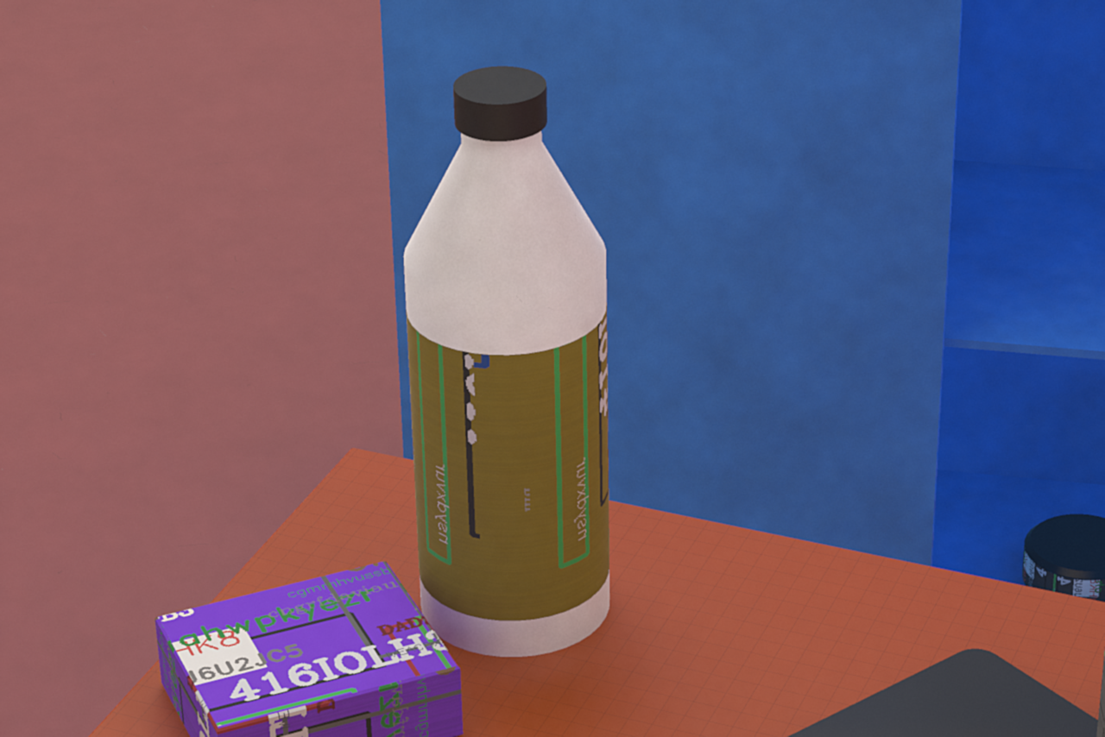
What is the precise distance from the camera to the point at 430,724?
37.71 inches

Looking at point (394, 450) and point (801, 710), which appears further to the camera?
point (394, 450)

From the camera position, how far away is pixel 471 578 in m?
0.99

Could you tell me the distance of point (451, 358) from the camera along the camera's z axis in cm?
95.2

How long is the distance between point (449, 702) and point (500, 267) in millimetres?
145

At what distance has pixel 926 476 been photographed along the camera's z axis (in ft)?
6.41

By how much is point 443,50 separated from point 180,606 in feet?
1.68

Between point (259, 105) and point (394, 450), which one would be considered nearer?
point (394, 450)

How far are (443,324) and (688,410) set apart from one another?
1.03m

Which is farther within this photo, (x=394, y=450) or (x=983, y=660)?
(x=394, y=450)

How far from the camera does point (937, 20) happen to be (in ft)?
5.88

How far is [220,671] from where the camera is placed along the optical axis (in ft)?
3.12

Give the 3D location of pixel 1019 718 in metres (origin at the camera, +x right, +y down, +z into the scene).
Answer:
(0.153, 0.115, 0.955)

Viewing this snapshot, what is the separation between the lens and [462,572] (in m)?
0.99

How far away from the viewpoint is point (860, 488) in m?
1.97

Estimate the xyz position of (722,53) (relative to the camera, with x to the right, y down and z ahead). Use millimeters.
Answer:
(107, -198, 1832)

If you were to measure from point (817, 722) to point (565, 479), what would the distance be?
11.6cm
